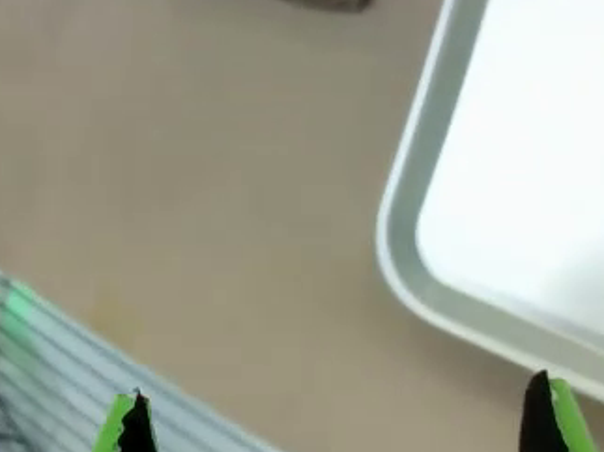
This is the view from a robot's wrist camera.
depth at pixel (126, 340) (cm) ... 47.5
nearer item, pixel (408, 247) vs pixel (180, 310) ... pixel (408, 247)
camera-to-pixel (322, 279) distance (cm) ... 40.3
sensor-to-pixel (556, 303) distance (cm) ... 34.5
range to pixel (279, 206) (cm) ... 41.0
